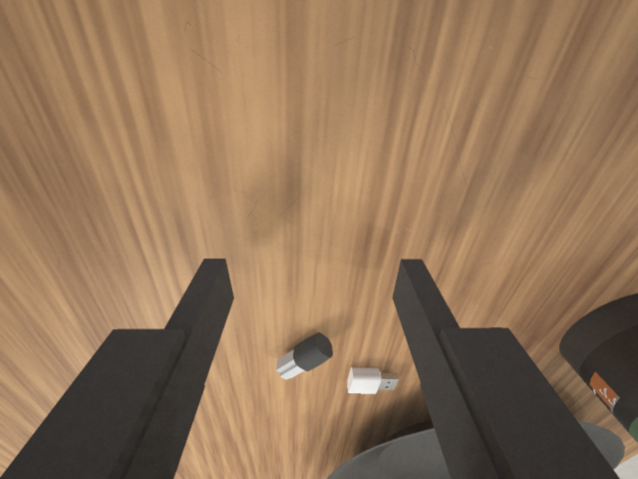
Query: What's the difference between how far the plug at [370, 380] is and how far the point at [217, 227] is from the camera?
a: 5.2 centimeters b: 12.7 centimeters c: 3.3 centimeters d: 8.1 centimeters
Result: a
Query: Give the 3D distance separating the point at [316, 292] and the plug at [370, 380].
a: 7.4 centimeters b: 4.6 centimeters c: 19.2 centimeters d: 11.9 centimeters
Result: a
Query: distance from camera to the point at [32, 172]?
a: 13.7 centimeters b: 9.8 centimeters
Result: b
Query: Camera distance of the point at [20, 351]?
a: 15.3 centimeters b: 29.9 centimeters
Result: a
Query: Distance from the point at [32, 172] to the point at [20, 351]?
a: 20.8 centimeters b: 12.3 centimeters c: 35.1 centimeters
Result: b
